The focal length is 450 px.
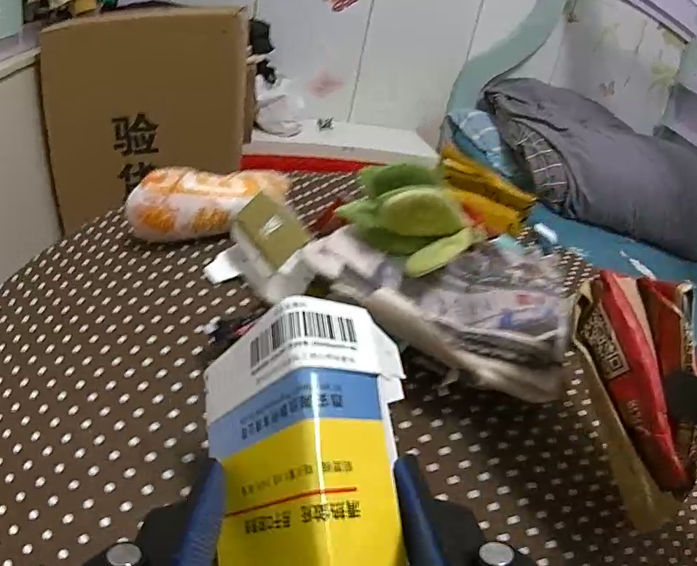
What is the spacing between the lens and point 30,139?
30.13 inches

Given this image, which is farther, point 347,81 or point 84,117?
point 347,81

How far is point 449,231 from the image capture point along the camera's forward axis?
0.232 metres

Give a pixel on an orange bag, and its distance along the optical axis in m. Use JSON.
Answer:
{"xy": [194, 199], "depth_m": 0.280}

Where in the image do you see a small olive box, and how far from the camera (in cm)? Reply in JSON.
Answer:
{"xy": [269, 226], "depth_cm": 25.7}

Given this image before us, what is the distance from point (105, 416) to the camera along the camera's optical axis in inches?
7.20

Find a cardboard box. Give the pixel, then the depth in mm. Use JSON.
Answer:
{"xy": [151, 109], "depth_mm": 849}

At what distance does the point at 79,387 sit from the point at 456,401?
201mm

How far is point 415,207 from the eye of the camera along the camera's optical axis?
0.221 m

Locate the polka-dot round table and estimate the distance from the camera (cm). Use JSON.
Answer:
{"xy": [47, 378], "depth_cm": 19.1}

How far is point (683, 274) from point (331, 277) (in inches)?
61.26

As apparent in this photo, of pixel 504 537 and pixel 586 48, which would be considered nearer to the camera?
pixel 504 537

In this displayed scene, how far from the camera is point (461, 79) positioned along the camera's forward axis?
1604mm

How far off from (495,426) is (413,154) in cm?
137.6

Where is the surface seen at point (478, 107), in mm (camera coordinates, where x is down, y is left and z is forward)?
(-711, -520, 1643)

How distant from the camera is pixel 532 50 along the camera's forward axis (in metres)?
1.538

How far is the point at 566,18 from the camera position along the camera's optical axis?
1.461 m

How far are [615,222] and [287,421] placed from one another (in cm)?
147.0

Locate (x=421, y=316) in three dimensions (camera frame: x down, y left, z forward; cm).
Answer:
(1.5, -3.4, 20.7)

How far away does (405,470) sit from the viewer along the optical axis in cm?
10.1
